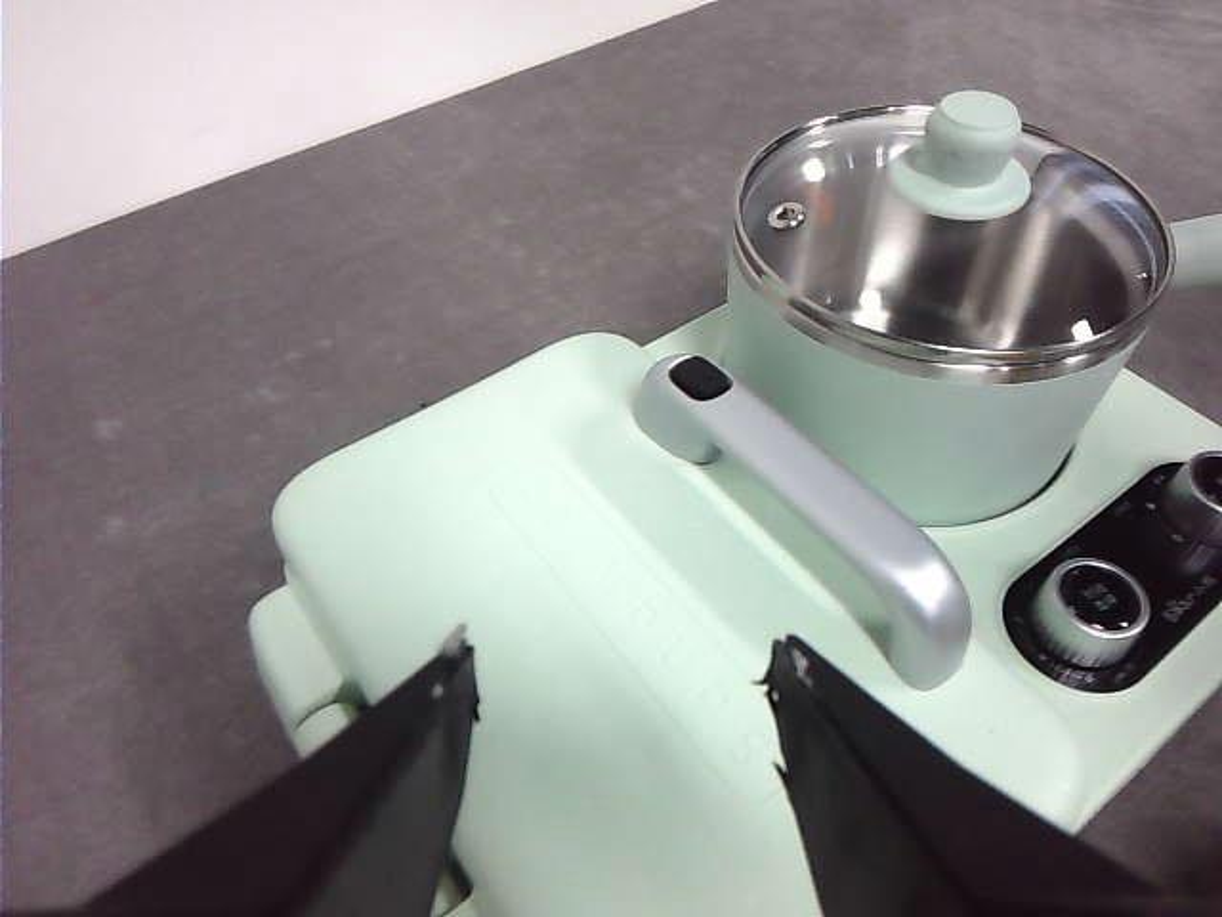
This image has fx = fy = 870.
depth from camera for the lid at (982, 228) 0.314 meters
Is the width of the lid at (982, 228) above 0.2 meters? No
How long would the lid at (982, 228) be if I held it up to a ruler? 0.156 meters
